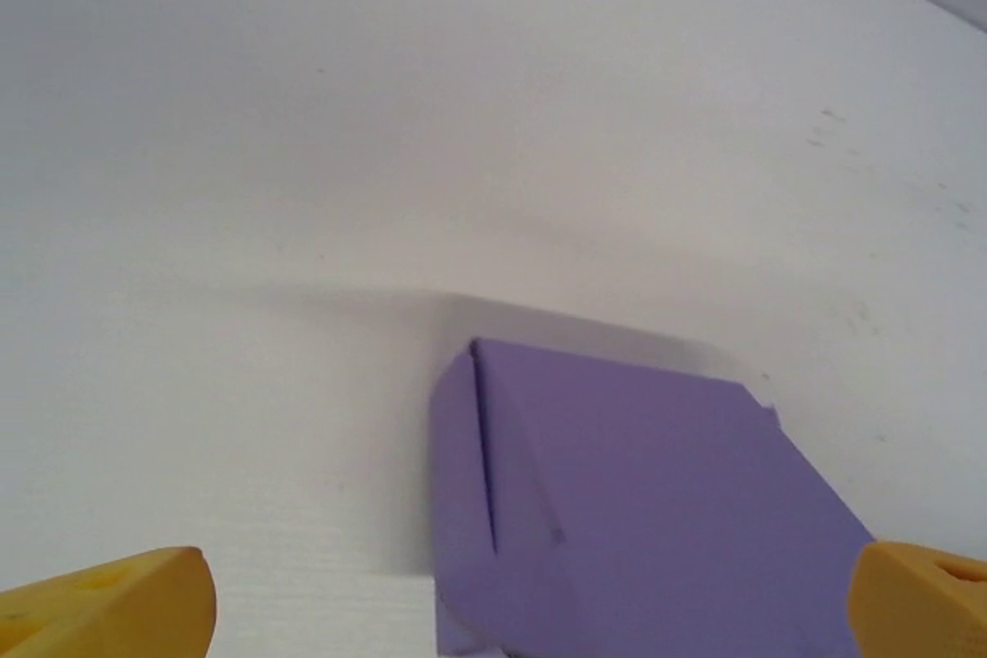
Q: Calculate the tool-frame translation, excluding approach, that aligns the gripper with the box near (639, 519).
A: Right by 3.6 cm / down by 7.3 cm
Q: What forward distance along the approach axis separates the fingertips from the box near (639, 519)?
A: 9.5 cm
